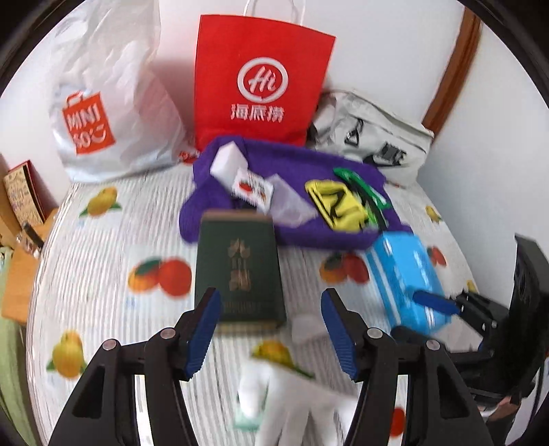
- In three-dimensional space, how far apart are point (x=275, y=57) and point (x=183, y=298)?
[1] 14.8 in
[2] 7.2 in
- [1]
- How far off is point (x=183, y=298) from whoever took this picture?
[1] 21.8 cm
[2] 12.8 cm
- [1]
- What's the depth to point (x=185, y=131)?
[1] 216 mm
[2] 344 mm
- [2]
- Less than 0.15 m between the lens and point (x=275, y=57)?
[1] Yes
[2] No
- [2]
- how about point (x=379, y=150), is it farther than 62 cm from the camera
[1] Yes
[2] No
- [2]
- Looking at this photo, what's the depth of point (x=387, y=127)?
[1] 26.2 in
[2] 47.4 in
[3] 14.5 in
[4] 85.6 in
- [3]
